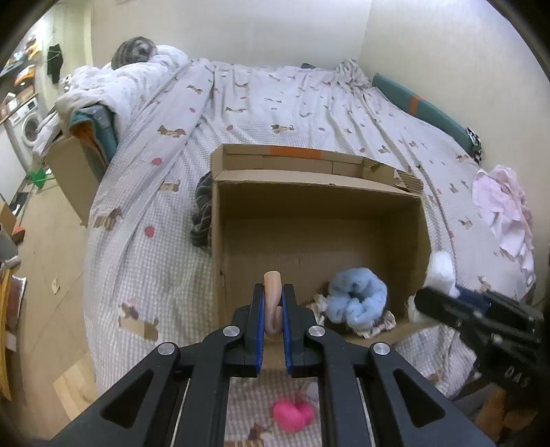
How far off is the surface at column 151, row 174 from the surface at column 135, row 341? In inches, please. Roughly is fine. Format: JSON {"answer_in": 13}
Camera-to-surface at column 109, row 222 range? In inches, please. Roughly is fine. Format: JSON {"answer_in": 12}
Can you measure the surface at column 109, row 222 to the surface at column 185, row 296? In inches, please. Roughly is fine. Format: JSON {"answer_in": 9}
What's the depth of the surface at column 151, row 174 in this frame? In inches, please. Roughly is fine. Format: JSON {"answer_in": 15}
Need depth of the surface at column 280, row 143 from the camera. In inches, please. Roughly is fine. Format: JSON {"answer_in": 21}
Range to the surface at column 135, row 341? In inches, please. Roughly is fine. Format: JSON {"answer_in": 8}
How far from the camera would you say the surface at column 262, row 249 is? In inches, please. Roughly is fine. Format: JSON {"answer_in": 12}
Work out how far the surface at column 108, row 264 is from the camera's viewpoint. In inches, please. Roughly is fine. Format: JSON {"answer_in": 11}
